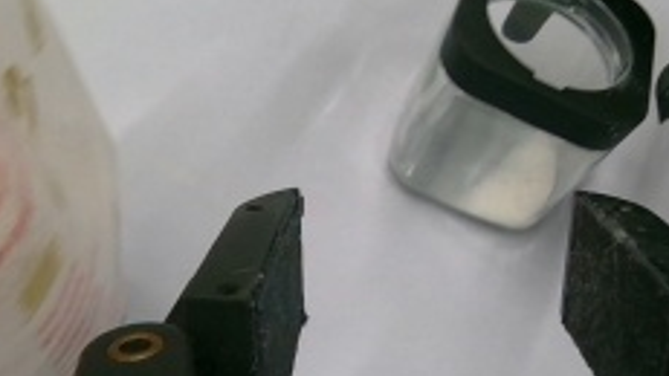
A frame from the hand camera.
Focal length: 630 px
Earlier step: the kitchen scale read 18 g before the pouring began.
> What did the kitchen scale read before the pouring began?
18 g
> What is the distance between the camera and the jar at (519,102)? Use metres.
0.205 m
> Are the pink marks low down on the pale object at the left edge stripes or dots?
Stripes
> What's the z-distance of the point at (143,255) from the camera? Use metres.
0.231 m
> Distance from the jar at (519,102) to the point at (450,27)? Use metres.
0.035 m
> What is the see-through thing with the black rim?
A clear jar
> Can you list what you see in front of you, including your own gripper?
A clear jar with a black rim, a pale patterned object, black gripper fingers, a white surface
